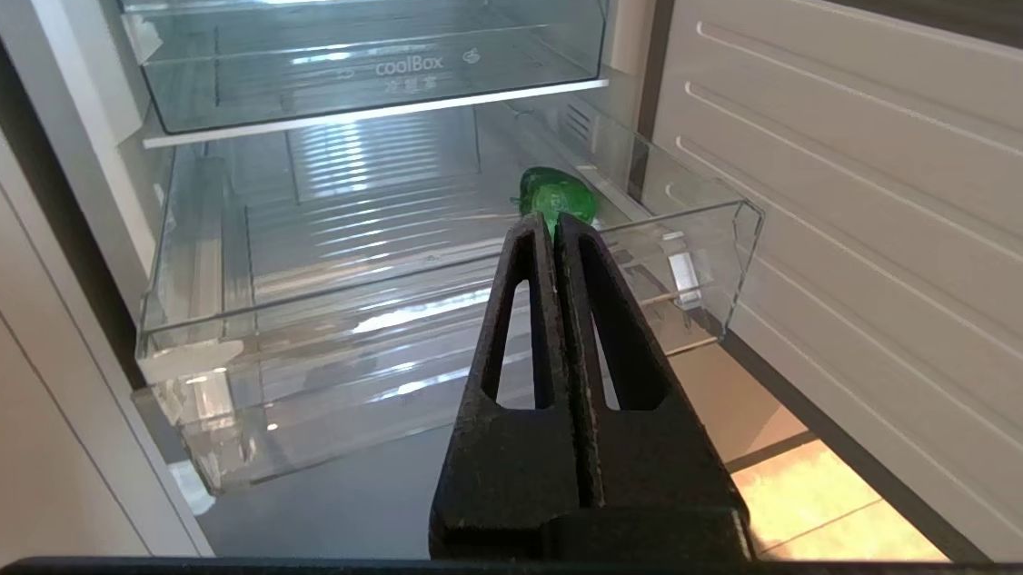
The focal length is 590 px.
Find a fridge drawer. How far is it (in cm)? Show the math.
Pixel: (267, 44)
Endpoints: (135, 54), (604, 28)
Size in pixels = sqrt((604 - 135)^2 + (54 - 28)^2) = 470 px
Actual size ≈ 43.4 cm
Distance = focal length * actual size / size in pixels = 590 * 43.4 / 470 = 54.5 cm
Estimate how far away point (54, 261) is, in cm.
51.6
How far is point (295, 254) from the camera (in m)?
0.64
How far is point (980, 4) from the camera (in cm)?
31.8
